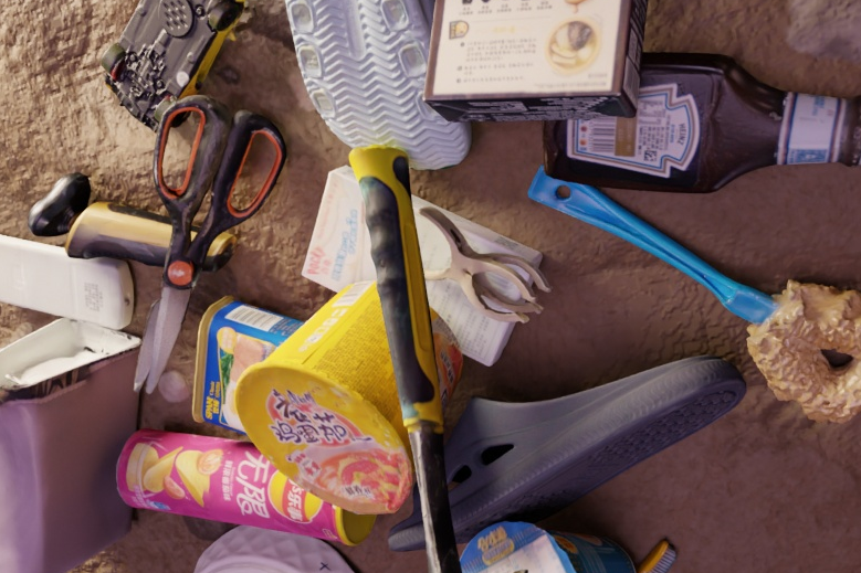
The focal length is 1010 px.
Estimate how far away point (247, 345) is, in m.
0.76
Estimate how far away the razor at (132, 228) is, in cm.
78.9
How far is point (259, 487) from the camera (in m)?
0.79
